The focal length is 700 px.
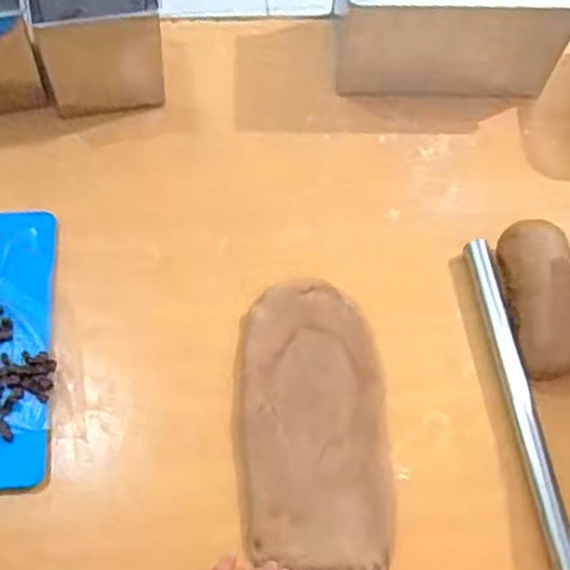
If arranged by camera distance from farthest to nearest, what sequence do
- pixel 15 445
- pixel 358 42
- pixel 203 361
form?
pixel 358 42
pixel 203 361
pixel 15 445

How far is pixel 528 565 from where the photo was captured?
23.04 inches

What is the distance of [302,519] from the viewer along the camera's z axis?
1.946ft

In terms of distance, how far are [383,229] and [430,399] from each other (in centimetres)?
19.4

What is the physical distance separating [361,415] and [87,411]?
25.6cm

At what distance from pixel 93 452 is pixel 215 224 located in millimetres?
273

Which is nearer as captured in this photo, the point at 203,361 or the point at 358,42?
the point at 203,361

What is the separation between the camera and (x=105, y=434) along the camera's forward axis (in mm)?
628

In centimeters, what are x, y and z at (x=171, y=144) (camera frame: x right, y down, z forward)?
(-12.6, -14.6, 80.8)

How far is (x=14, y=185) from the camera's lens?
0.77m

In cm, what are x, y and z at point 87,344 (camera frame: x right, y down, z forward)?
(-19.0, 6.0, 66.4)

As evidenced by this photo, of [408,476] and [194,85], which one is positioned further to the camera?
[194,85]

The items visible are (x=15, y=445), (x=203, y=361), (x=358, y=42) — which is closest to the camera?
(x=15, y=445)

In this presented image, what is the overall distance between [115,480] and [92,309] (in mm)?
172

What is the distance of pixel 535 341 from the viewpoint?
2.184 feet

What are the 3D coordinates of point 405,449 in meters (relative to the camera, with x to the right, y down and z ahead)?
(0.114, 0.158, 0.647)

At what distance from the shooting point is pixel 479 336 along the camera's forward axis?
0.70m

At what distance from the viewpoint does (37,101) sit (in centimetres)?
82.3

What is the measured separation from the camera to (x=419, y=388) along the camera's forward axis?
679 millimetres

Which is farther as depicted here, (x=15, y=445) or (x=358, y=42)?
(x=358, y=42)

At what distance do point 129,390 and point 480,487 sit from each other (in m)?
0.34

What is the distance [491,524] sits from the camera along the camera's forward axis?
0.61 m

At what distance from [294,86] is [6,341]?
431 mm
